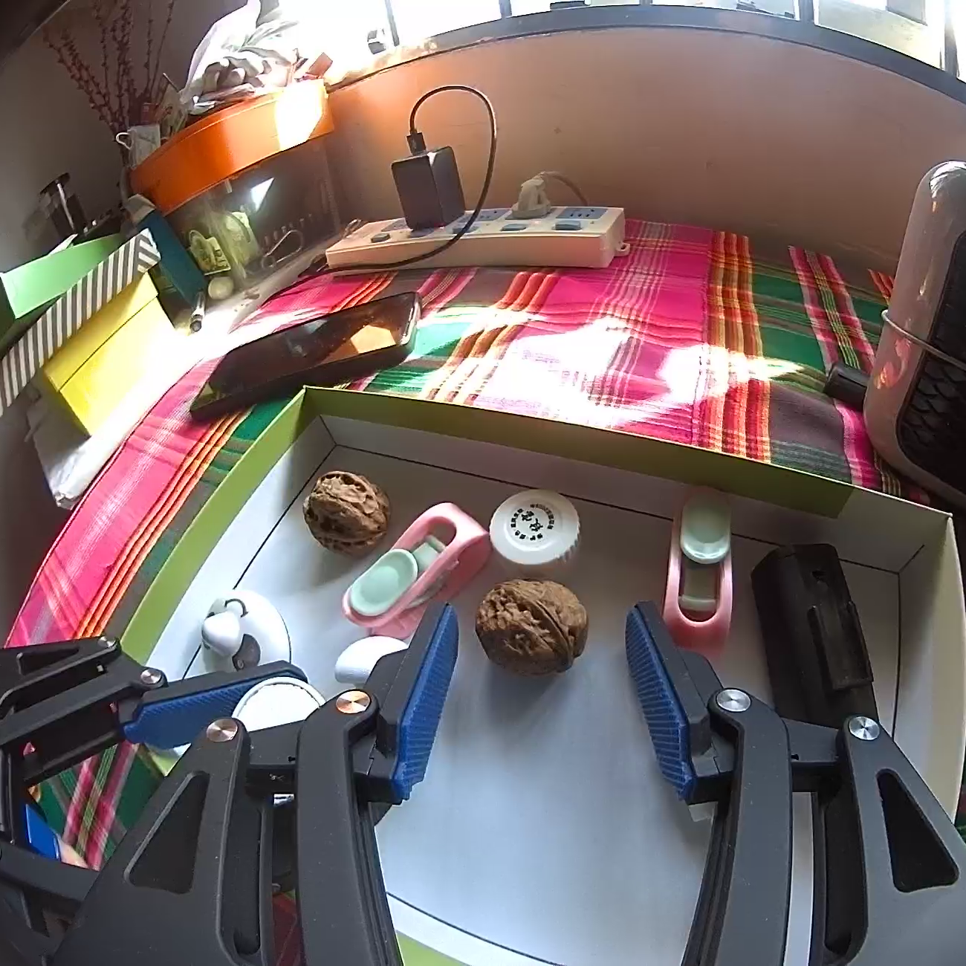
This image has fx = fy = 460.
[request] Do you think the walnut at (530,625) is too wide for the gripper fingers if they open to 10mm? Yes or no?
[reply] Yes
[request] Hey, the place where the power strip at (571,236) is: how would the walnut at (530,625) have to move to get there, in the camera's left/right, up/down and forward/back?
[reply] Right by 24mm; up by 205mm; forward by 160mm
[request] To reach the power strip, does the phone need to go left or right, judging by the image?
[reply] Right
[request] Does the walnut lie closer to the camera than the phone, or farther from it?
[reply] Closer
